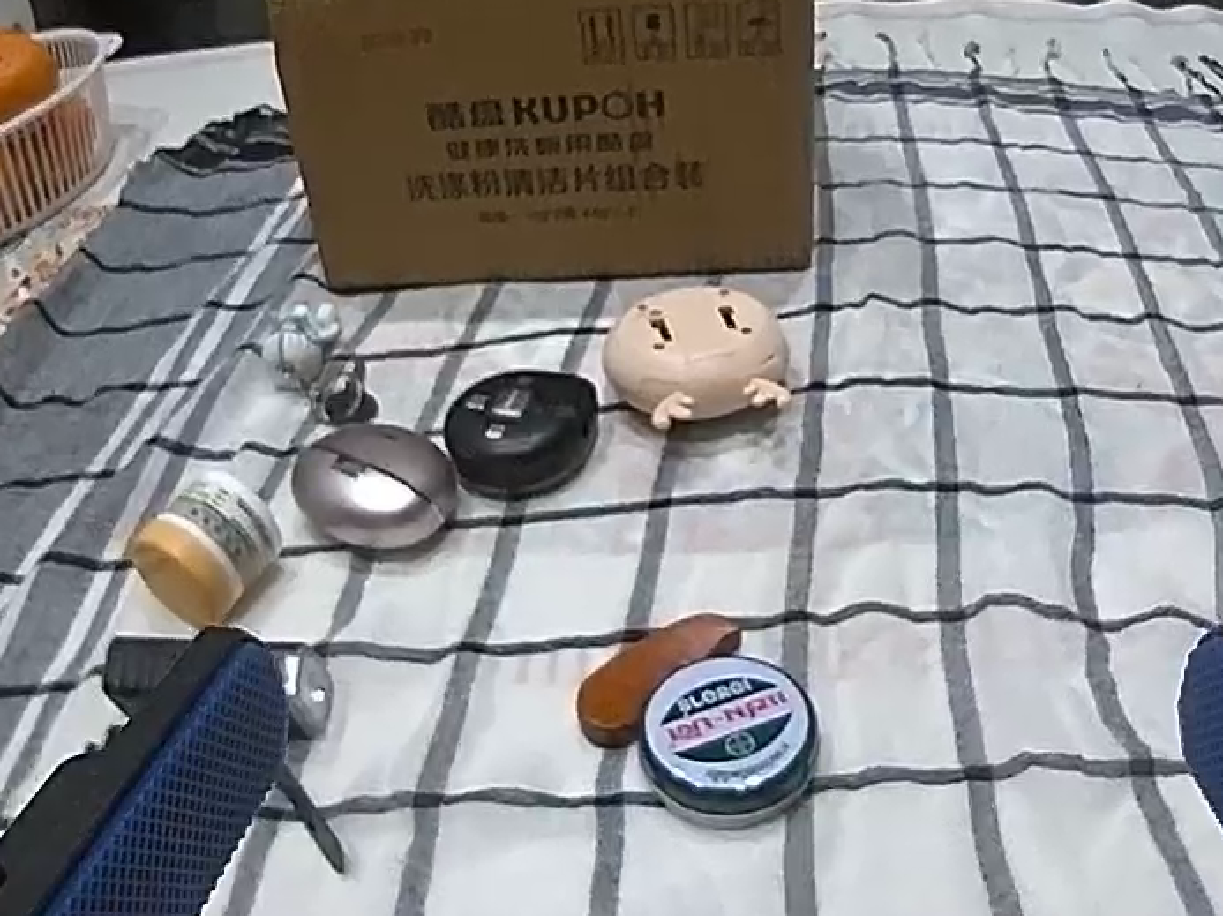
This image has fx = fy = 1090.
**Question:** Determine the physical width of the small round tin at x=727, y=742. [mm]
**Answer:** 48 mm

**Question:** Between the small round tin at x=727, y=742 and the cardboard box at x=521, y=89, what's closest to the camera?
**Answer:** the small round tin

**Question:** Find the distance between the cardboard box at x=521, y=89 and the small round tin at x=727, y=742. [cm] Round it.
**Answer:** 28 cm

